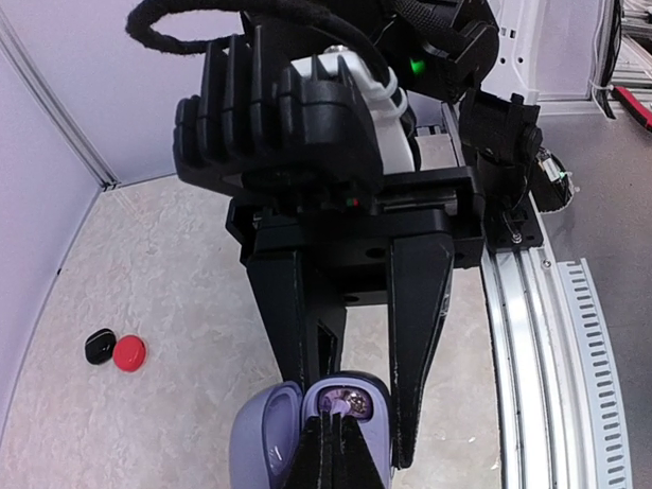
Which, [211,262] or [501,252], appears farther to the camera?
[211,262]

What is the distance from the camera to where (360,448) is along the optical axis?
74 millimetres

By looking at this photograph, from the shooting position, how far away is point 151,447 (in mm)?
354

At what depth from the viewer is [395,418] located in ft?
0.35

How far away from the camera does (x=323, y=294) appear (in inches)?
5.62

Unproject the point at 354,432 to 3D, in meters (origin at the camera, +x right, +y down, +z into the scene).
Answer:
(0.007, 0.044, 0.081)

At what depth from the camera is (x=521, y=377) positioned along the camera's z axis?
0.31 metres

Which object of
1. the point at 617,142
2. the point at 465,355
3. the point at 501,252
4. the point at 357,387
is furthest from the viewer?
the point at 617,142

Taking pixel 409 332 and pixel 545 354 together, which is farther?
pixel 545 354

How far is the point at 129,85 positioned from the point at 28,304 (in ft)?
1.49

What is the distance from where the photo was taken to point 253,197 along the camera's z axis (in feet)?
0.30

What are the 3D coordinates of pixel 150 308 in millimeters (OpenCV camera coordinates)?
(-245, 89, 478)

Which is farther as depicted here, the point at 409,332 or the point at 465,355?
the point at 465,355

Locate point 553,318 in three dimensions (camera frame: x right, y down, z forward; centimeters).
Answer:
(23.4, 7.6, 33.1)

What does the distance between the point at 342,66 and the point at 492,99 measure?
32.1 cm

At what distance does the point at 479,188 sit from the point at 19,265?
29.16 inches

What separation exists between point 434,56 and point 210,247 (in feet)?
1.39

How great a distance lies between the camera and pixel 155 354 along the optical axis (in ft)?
1.41

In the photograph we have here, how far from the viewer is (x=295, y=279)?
125mm

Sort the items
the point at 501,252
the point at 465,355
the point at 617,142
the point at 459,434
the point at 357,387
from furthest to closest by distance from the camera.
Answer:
the point at 617,142 > the point at 501,252 > the point at 465,355 > the point at 459,434 > the point at 357,387

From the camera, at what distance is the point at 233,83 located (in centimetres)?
5.6

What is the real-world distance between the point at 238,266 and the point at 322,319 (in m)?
0.36

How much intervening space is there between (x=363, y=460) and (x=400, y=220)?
7.6 centimetres
